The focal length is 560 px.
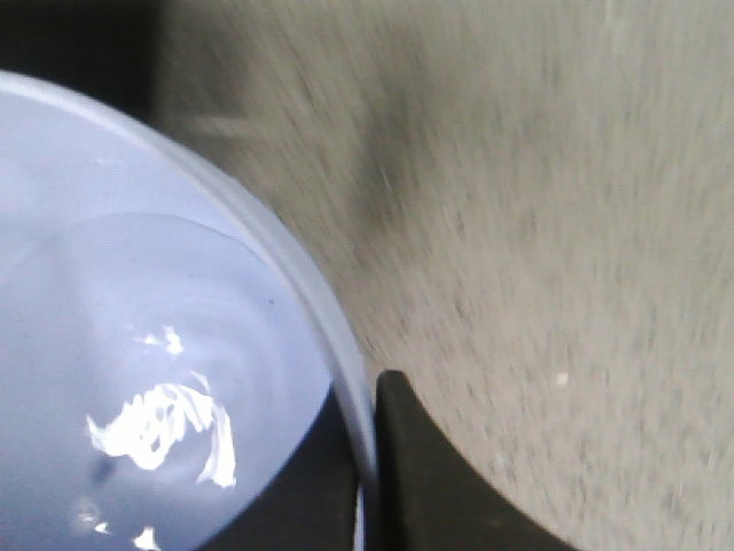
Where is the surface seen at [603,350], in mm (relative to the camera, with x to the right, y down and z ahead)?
(101, 38, 246)

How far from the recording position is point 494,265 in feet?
0.840

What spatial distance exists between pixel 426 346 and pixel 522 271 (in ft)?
0.181

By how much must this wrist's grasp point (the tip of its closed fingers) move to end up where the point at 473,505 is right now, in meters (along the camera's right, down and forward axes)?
(0.012, -0.002, -0.048)

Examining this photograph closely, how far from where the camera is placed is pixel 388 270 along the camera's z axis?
0.864 ft

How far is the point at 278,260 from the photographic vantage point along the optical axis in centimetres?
13.4

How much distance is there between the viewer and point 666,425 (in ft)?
0.787

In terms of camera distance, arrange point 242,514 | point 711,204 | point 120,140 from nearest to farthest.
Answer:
point 242,514 < point 120,140 < point 711,204

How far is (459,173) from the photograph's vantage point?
262mm

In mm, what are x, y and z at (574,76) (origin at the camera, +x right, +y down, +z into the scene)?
(91, -84, 255)

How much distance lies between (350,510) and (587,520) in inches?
8.38

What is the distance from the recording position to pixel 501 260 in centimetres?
25.6

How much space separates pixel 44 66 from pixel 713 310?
0.344m

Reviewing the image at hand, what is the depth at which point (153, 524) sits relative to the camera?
5.82 inches

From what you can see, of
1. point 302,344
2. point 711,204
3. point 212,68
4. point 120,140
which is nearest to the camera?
point 120,140

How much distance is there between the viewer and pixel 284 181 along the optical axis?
0.904 ft

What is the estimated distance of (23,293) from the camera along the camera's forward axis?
0.144 meters

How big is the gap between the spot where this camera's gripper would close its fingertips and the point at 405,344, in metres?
0.143

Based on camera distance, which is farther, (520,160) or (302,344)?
(520,160)

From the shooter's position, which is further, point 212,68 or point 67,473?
point 212,68

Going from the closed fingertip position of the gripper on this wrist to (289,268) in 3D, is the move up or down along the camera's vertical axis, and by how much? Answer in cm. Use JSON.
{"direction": "up", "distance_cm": 3.1}

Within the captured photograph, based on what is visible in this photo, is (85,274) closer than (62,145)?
No

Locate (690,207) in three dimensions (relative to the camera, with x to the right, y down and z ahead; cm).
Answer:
(13.8, -2.4, 24.4)

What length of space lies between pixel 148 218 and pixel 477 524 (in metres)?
0.106

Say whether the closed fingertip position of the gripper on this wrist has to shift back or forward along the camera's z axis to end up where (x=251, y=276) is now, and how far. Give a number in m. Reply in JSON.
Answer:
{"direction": "forward", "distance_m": 0.022}

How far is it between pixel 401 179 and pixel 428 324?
69mm

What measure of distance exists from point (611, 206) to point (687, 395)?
0.283 feet
